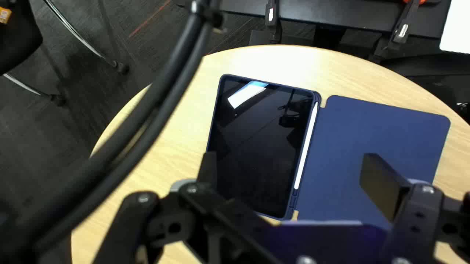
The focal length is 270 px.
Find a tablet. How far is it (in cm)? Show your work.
Location: (265, 111)
Endpoints: (209, 137), (306, 157)
Apparent span = √((306 − 209)² + (157 − 137)²) = 99 px
True span ≈ 19.1 cm
Distance = focal length × true span / apparent span = 270 × 19.1 / 99 = 52.1 cm
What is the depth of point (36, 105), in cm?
154.1
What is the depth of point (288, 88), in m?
0.494
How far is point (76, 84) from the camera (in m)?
1.472
